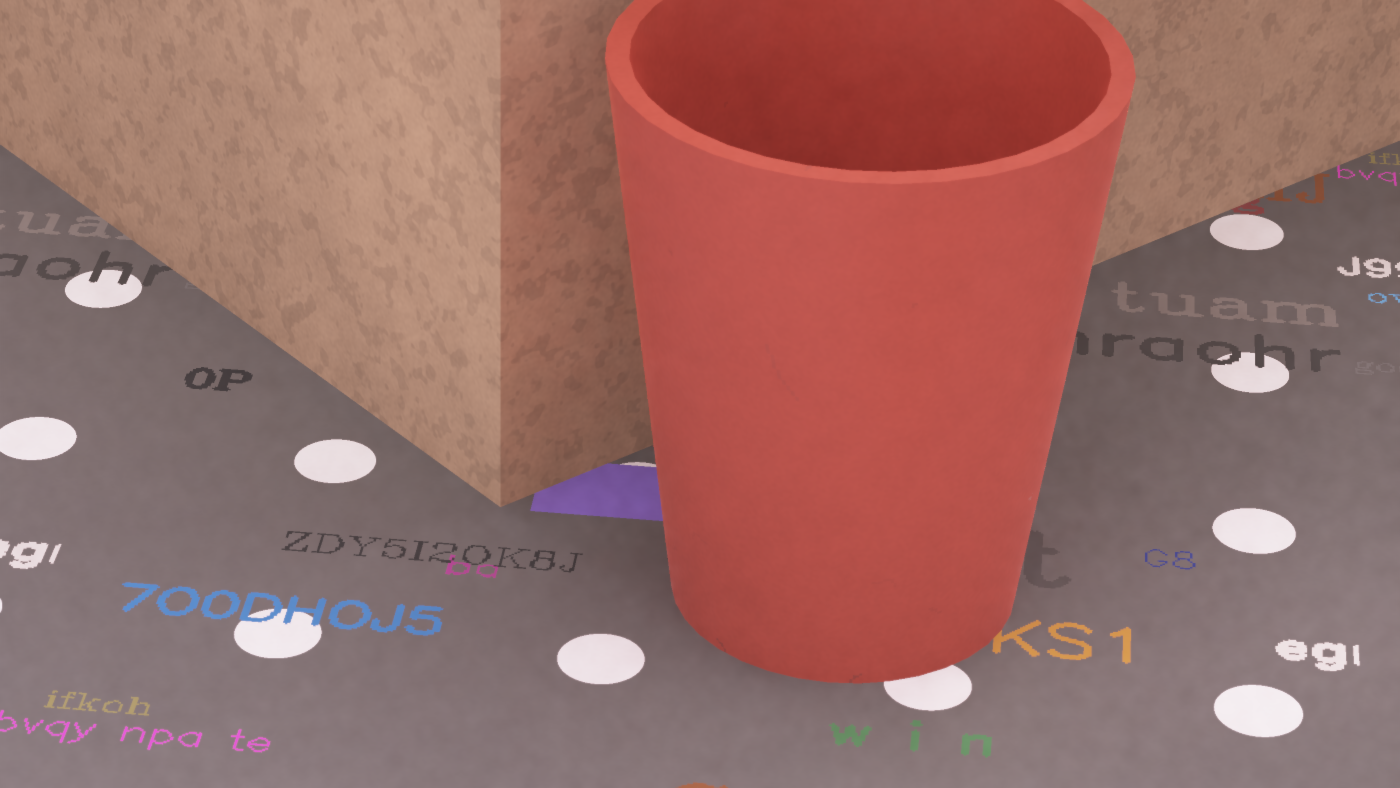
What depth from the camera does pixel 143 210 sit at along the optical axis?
0.621 m

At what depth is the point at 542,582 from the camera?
55.0cm

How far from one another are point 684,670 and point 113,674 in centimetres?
7.3

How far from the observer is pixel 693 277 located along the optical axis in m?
0.503

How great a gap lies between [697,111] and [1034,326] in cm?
5.8

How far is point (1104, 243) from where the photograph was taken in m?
0.627

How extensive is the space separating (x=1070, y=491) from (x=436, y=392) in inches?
3.50

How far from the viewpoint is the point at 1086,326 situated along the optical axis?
2.008 feet

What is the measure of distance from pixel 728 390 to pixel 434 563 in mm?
64

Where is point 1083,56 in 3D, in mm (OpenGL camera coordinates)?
(49, 43, -522)

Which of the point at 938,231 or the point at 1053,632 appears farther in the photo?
the point at 1053,632

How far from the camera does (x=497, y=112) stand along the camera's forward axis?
0.535 meters

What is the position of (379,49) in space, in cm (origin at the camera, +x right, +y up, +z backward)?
(-4.3, 4.6, -55.3)

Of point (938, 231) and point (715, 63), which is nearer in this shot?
point (938, 231)

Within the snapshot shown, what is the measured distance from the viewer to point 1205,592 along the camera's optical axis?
0.552 meters

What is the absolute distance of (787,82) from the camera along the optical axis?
542mm

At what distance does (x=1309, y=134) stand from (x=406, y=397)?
16.0 cm

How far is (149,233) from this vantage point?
622 mm

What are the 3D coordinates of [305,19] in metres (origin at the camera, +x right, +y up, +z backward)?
(-0.054, 0.051, -0.566)

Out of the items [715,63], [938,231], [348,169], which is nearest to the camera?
[938,231]

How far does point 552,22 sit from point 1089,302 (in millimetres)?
120

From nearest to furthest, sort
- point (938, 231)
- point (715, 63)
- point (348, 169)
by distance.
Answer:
point (938, 231) → point (715, 63) → point (348, 169)

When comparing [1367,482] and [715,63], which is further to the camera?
[1367,482]
